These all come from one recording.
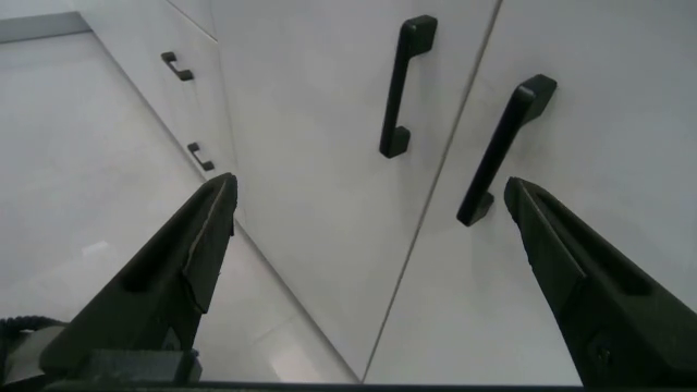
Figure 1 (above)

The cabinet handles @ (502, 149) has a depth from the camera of 18.6cm.
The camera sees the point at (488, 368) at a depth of 30.0cm.
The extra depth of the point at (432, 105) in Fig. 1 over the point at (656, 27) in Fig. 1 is 10.0cm.
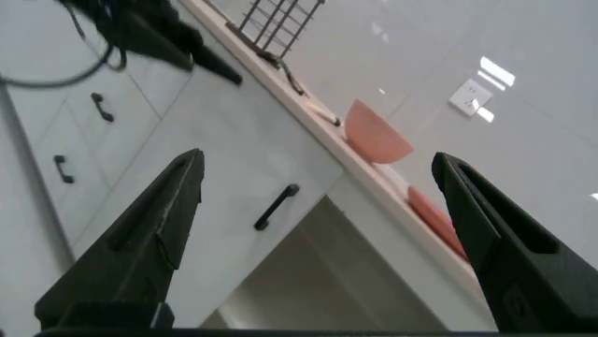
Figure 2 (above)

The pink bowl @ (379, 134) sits 51.2cm from the camera.
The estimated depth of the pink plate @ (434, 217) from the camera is 42.5cm.
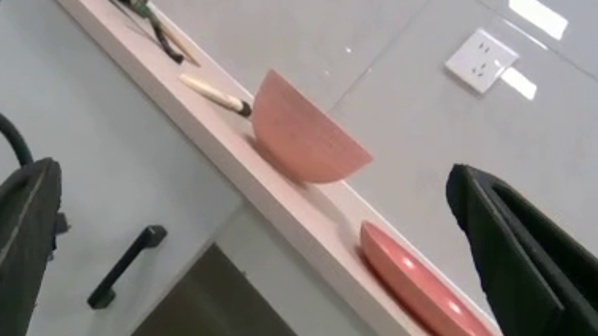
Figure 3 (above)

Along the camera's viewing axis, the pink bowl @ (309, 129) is 49.9cm out.
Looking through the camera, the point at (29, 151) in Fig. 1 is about 113.5cm away.
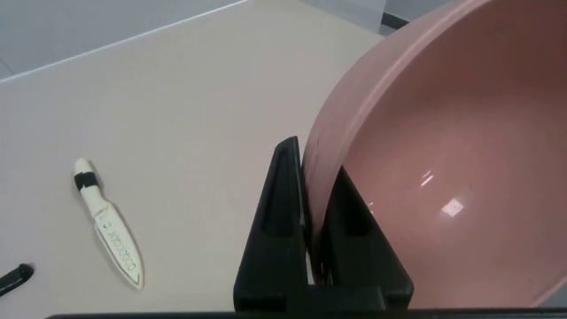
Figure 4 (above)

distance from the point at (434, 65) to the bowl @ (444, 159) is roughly 5.6cm
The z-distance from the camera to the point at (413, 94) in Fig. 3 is 99.3cm.
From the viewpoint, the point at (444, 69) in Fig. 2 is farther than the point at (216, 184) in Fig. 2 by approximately 38.6cm.
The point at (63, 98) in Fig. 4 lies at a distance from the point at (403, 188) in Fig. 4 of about 55.6cm.
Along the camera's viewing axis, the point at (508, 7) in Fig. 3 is 97.0cm out.
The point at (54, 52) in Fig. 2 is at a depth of 92.6cm.
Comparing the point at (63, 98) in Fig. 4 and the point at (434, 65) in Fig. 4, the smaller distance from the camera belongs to the point at (434, 65) in Fig. 4.
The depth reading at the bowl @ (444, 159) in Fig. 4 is 14.9cm.
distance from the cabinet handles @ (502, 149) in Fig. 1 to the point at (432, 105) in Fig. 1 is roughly 6.6cm
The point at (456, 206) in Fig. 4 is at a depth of 15.2cm.
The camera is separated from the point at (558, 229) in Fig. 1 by 9.6cm.
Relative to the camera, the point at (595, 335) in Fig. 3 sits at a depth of 8.3cm.
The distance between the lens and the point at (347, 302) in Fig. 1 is 45.8cm.
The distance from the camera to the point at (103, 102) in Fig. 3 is 48.2cm.
